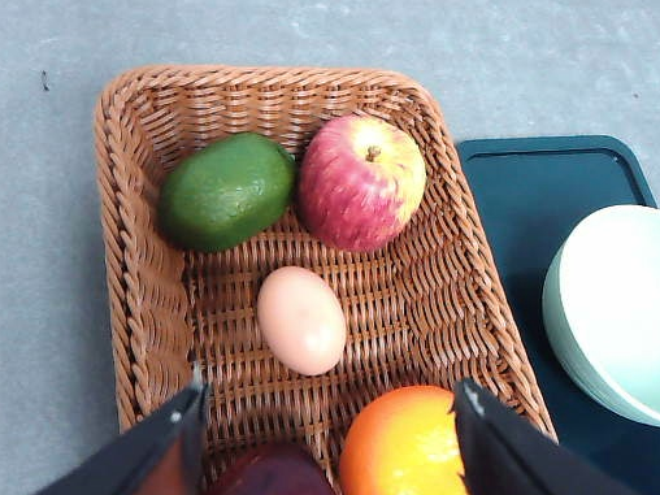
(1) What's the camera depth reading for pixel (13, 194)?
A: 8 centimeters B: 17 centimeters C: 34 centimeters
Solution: C
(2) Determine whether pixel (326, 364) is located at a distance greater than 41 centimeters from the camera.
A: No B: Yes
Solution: A
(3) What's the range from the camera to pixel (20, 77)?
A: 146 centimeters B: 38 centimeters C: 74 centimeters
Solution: B
